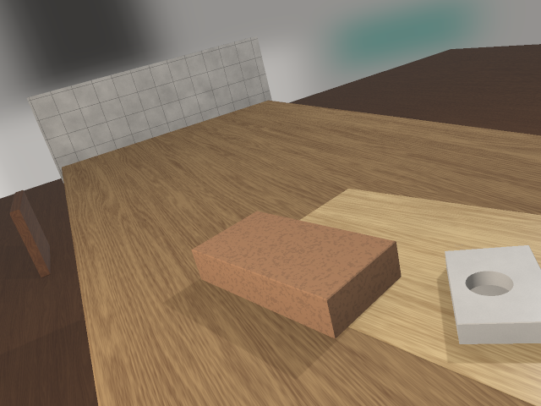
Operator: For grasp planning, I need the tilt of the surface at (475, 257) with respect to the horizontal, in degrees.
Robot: 0 degrees
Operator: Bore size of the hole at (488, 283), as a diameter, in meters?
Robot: 0.031 m
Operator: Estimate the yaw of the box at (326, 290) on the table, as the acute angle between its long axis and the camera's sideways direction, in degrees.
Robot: 46 degrees
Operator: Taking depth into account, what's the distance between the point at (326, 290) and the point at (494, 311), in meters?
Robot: 0.112 m
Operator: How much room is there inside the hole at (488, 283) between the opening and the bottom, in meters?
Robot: 0.012 m
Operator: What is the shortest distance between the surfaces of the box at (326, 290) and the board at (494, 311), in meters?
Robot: 0.037 m
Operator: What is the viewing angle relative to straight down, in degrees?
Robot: 68 degrees
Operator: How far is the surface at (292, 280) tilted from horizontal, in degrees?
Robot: 0 degrees
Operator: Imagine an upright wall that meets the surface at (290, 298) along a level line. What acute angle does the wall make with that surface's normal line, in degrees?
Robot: 90 degrees
